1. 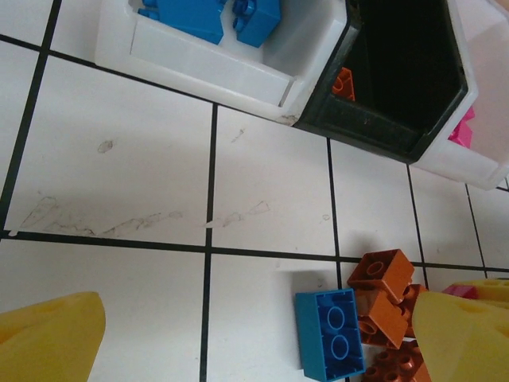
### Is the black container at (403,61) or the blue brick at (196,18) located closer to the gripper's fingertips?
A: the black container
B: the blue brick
B

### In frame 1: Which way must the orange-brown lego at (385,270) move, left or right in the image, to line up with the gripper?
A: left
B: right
A

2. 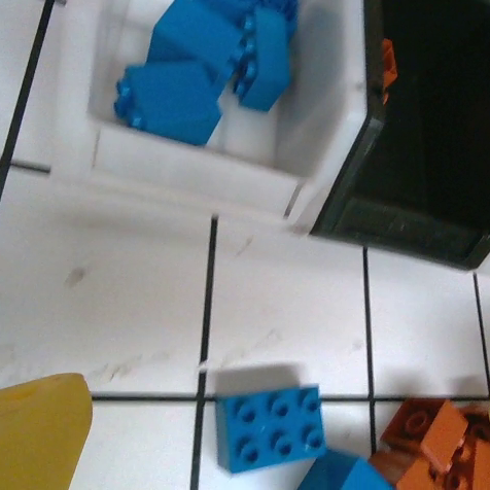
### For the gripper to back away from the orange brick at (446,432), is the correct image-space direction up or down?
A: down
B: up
B

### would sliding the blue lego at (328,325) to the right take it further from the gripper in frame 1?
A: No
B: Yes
B

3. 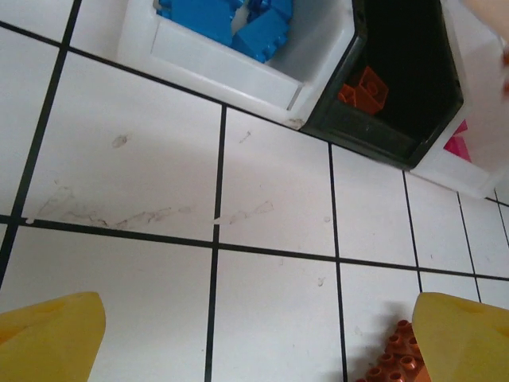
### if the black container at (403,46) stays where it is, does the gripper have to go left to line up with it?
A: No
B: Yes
A

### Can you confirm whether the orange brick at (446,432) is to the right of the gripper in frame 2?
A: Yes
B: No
A

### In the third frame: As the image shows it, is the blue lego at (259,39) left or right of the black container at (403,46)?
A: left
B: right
A

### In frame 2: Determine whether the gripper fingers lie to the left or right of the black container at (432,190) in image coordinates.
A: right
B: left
B

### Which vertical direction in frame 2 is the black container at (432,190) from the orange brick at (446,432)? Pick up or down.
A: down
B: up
B

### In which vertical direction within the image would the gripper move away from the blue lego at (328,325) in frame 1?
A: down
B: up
B

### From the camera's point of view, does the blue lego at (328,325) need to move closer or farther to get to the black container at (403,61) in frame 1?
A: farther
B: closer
A

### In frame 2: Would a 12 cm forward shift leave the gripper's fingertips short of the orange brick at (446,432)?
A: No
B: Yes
A

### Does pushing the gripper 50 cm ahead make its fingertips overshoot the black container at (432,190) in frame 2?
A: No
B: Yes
B

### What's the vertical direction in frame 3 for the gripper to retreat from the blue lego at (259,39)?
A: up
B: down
B

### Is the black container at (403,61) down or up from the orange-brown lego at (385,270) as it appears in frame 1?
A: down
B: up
B

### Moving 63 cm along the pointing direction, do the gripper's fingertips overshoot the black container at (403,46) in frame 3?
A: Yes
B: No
A

